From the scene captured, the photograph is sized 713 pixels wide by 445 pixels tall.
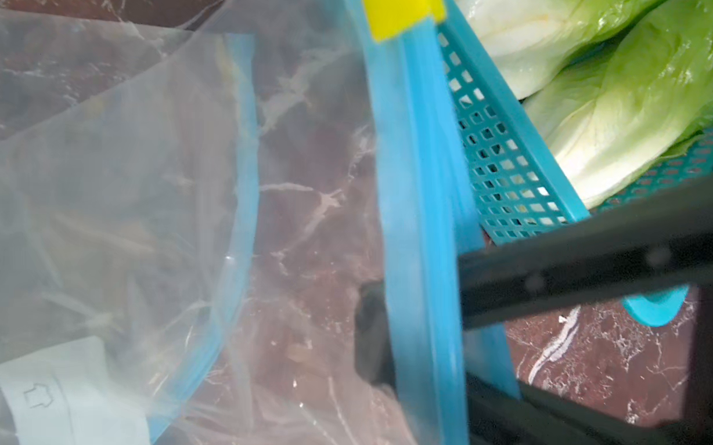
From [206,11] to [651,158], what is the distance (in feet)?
0.981

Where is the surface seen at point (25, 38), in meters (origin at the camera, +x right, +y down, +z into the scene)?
(-0.169, -0.087, 0.203)

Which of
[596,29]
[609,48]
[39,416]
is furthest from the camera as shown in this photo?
[609,48]

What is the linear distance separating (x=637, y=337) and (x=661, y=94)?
234 mm

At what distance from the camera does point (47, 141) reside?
7.84 inches

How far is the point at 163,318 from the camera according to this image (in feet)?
0.682

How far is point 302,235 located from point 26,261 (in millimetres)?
145

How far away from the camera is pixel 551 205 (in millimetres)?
228

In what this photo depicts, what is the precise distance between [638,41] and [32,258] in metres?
0.379

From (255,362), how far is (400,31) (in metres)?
0.203

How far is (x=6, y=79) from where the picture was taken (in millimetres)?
196

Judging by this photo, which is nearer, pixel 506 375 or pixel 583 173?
pixel 506 375

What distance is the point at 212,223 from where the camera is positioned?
22.8 centimetres

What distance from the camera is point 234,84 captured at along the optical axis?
0.248m

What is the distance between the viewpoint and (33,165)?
194 millimetres

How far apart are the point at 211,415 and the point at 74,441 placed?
2.59 inches

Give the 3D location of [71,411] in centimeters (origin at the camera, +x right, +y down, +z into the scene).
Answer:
(-14.3, 8.9, 18.2)

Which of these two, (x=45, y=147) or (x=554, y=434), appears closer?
(x=554, y=434)

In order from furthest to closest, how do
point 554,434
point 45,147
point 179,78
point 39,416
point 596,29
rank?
point 596,29, point 179,78, point 45,147, point 39,416, point 554,434

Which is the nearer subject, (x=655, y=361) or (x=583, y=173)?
(x=583, y=173)

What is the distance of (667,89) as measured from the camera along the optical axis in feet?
0.889

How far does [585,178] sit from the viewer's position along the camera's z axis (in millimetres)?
274

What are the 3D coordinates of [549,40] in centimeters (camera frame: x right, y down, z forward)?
(12.1, -10.6, 26.2)
